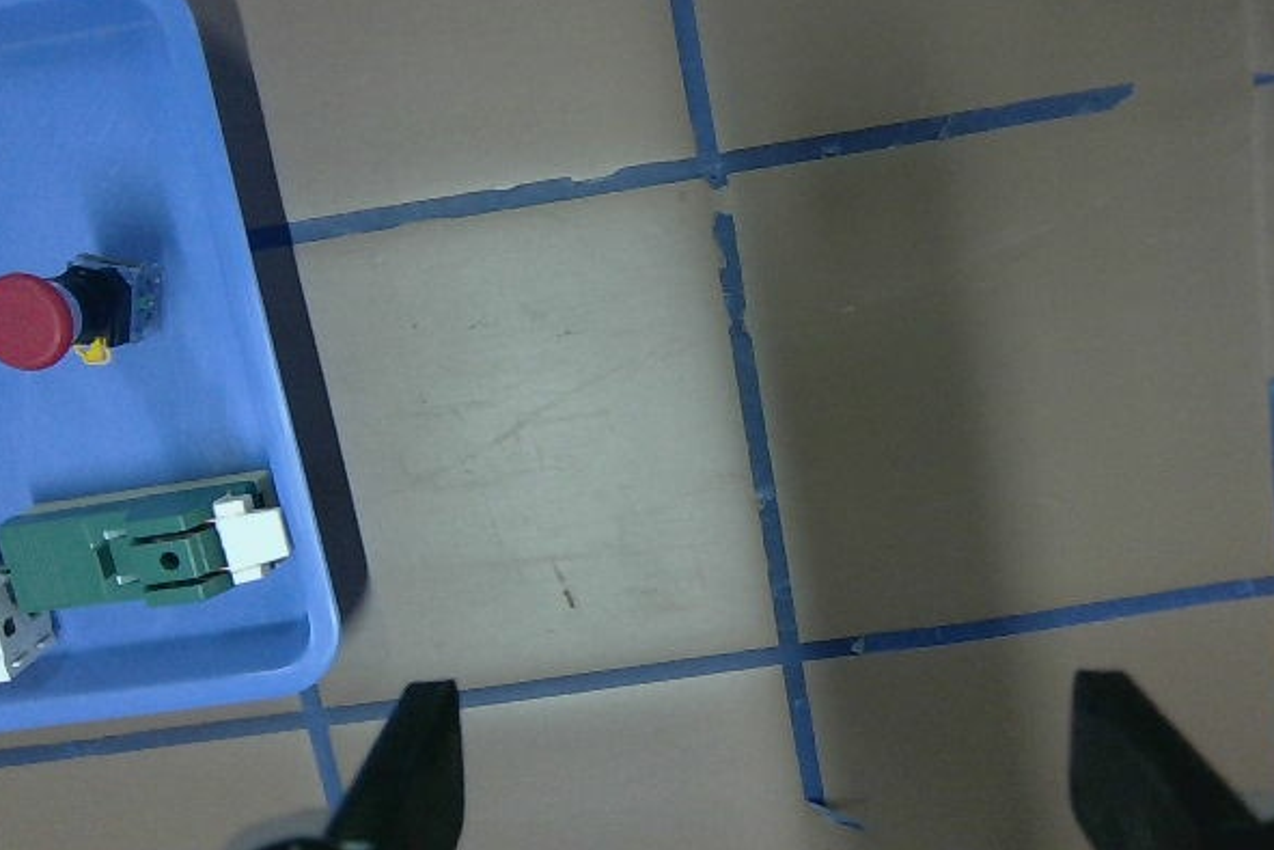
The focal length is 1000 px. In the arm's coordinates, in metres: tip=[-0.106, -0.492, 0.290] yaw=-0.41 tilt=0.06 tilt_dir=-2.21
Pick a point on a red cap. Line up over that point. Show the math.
Red cap: at (31, 324)
Where the gripper would land: (720, 352)
Error right in the image ≈ -0.268 m
Error up in the image ≈ 0.029 m
Image right, in the arm's axes = (cos(yaw), sin(yaw)) = (cos(-0.41), sin(-0.41)) = (0.917, -0.399)
Image up, in the arm's axes = (-sin(yaw), cos(yaw)) = (0.399, 0.917)
Move = error right × image right + error up × image up = -0.268 × (0.917, -0.399) + 0.029 × (0.399, 0.917) = (-0.234, 0.134) m
New position = tip + move = (-0.106, -0.492) + (-0.234, 0.134) = (-0.340, -0.358) m
Distance to move = √((-0.234)² + 0.134²) = 0.270 m
Lined up to begin with (within 0.02 m)? 0.270 ≥ 0.02, so no
